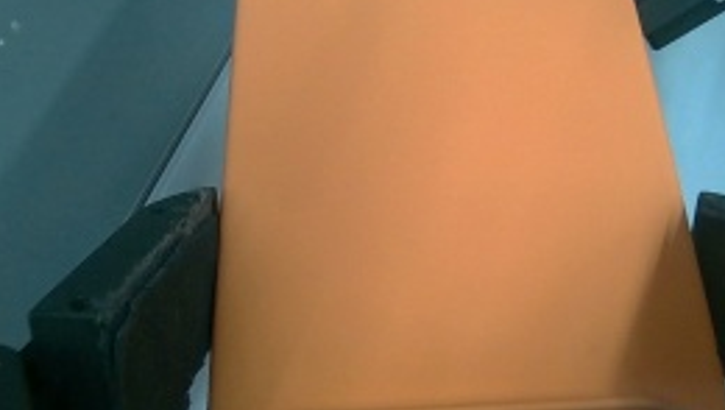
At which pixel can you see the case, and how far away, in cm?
(439, 174), 8.6 cm

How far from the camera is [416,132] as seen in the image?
8.9cm

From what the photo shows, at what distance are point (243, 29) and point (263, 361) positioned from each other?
5.3cm

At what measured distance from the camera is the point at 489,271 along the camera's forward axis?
0.265 ft

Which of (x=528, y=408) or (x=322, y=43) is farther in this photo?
(x=322, y=43)

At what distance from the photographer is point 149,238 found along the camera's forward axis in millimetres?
76

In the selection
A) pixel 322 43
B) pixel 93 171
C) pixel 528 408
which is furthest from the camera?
pixel 93 171

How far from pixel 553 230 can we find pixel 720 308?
0.082 ft

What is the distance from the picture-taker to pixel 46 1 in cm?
20.5

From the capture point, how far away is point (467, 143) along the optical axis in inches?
3.46

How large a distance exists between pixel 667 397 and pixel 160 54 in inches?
6.96

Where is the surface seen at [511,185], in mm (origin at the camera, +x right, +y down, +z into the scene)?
(21, -3, 85)

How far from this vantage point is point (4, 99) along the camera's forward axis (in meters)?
0.19

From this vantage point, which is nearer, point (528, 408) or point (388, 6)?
point (528, 408)

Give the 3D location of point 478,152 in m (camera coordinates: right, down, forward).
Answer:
(0.017, -0.008, 0.087)

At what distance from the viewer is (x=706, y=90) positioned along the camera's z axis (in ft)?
0.64

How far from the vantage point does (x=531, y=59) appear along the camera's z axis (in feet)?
0.30

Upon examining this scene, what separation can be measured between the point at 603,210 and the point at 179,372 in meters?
0.06
